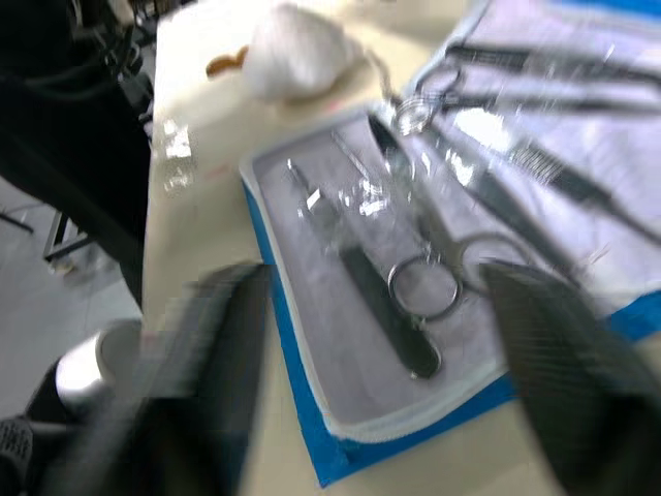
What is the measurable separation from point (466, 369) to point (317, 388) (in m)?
0.047

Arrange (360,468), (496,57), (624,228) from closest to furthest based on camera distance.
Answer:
(360,468), (624,228), (496,57)

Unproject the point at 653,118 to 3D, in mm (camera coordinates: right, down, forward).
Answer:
(130, -49, 157)

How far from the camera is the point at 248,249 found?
188mm

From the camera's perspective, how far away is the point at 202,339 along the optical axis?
0.199ft

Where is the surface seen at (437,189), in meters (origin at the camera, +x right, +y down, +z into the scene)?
(0.047, -0.022, 0.171)

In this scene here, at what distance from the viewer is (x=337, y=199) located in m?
0.188

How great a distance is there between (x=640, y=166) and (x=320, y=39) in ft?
0.605

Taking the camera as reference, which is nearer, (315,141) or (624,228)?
(624,228)

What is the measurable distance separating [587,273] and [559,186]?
0.134 feet

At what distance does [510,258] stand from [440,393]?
5.3 centimetres

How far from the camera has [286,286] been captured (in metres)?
0.162

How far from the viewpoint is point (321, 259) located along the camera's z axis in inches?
6.53

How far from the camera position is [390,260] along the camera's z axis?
0.155 m

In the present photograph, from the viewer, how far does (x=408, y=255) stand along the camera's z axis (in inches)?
6.04

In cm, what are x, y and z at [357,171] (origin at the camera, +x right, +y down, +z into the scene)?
(1.5, -3.5, 19.8)

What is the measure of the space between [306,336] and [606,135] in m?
0.143

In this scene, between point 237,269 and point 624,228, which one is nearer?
point 237,269

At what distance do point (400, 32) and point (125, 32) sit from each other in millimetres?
200

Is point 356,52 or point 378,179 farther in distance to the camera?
point 356,52

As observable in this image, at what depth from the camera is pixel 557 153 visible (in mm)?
162

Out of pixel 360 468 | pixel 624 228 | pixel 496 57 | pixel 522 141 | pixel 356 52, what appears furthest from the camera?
pixel 356 52

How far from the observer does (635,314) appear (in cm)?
11.1
